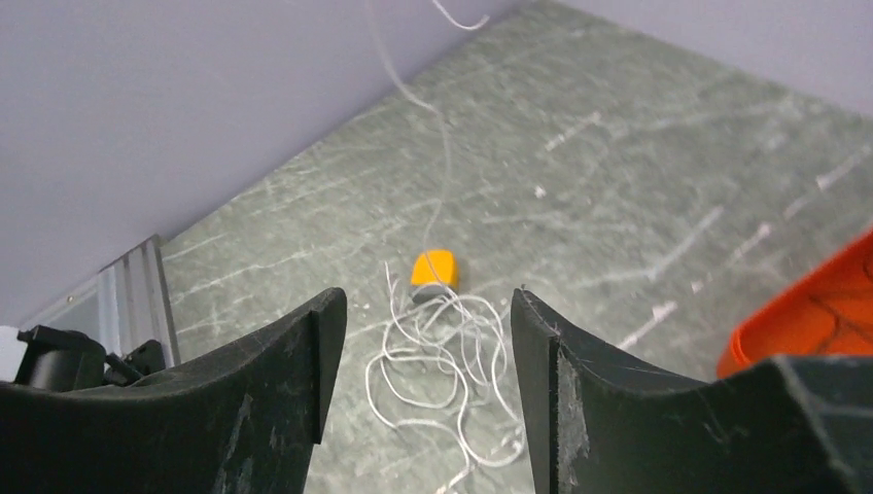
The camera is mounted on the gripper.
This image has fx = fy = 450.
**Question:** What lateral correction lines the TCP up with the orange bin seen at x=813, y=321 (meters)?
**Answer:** 0.280 m to the right

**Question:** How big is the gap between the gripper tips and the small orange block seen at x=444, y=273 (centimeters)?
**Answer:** Approx. 28.7 cm

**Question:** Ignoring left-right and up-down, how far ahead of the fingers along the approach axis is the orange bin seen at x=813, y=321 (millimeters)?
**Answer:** Approx. 88 mm

